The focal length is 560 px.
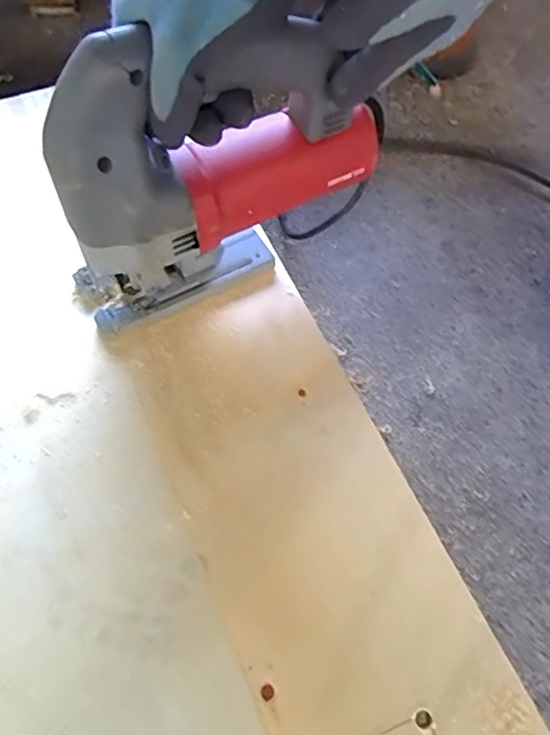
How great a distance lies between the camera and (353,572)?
35.9cm

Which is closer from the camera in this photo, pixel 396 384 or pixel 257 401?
pixel 257 401

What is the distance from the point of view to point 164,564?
1.180ft

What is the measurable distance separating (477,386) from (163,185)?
1.129ft

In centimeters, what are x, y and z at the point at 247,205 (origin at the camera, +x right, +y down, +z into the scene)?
(-1.9, -11.4, 39.5)

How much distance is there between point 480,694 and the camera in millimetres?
330

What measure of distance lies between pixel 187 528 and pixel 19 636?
11.5 centimetres

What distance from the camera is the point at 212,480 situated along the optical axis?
0.39 m

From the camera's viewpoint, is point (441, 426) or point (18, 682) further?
point (441, 426)

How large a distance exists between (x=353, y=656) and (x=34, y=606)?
19.6cm

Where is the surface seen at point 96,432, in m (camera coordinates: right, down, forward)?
(-0.127, 0.046, 0.402)

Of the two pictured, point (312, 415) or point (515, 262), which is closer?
point (312, 415)

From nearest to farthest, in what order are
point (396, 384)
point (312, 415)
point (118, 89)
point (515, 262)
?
point (118, 89)
point (312, 415)
point (396, 384)
point (515, 262)

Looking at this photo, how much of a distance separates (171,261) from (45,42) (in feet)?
2.00

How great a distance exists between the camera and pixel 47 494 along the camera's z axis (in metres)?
0.38

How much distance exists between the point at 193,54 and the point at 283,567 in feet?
0.97

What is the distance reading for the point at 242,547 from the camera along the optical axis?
36.4cm

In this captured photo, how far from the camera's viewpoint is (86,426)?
40.4 cm

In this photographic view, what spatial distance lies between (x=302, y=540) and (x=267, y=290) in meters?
0.20

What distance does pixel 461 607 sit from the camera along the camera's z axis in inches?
13.88

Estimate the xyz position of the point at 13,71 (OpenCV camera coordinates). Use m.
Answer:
(-0.344, -0.389, 0.741)

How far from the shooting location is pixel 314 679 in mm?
331

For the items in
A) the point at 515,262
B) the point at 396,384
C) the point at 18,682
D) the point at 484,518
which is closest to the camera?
the point at 18,682
